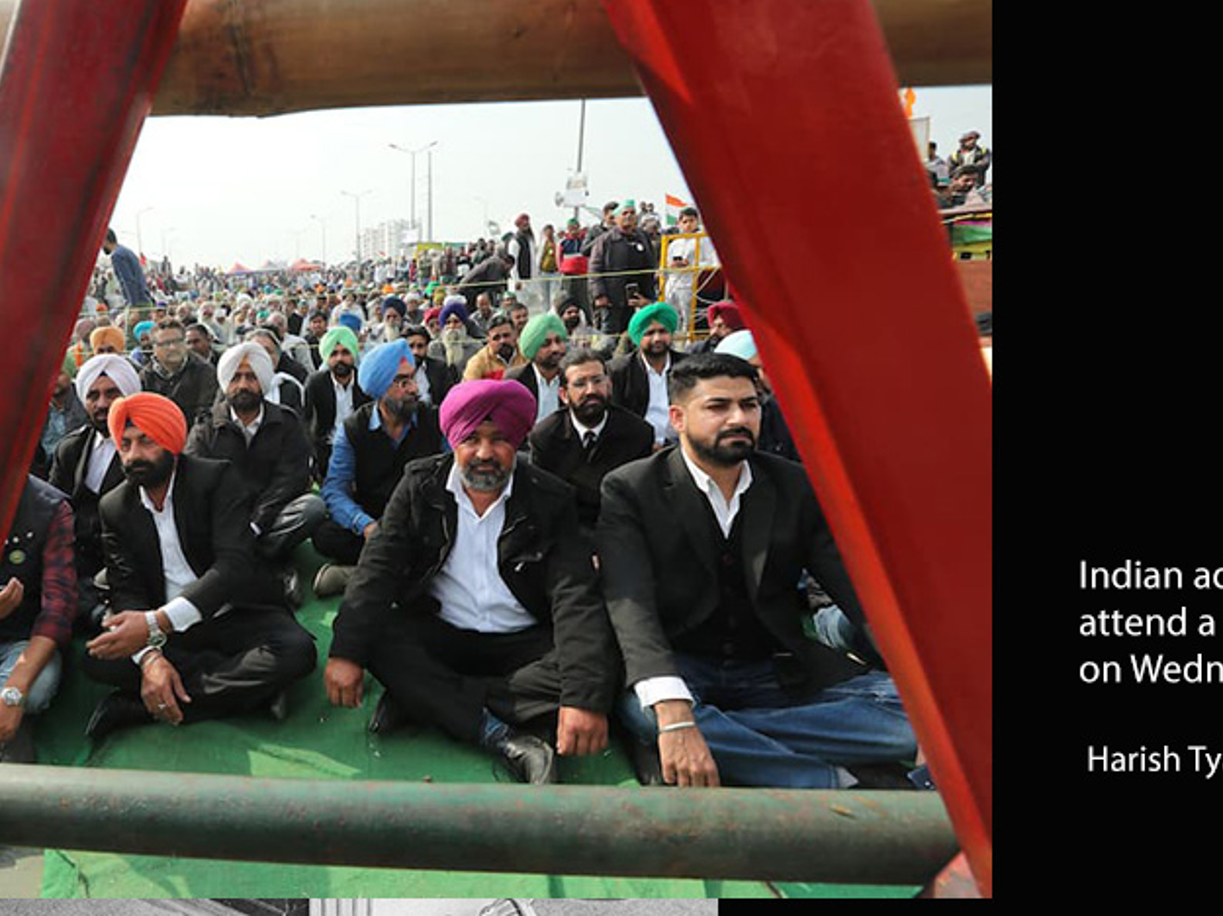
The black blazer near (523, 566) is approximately 0.58 metres in width.
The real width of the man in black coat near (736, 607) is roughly 0.53 metres.
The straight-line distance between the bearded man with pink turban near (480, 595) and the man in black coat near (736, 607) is 0.64 metres.
